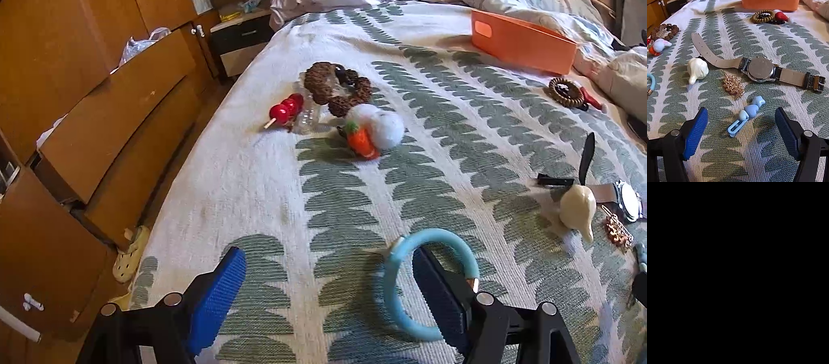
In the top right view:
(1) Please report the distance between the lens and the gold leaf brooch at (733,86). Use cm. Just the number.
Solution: 15.8
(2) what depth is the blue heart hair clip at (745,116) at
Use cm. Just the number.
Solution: 12.5
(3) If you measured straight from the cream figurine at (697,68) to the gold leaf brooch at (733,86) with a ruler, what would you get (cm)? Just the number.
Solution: 5.6
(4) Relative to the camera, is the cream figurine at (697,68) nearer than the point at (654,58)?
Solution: yes
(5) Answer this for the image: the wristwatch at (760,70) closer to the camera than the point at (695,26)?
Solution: yes
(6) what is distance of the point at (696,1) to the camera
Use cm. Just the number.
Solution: 55.6
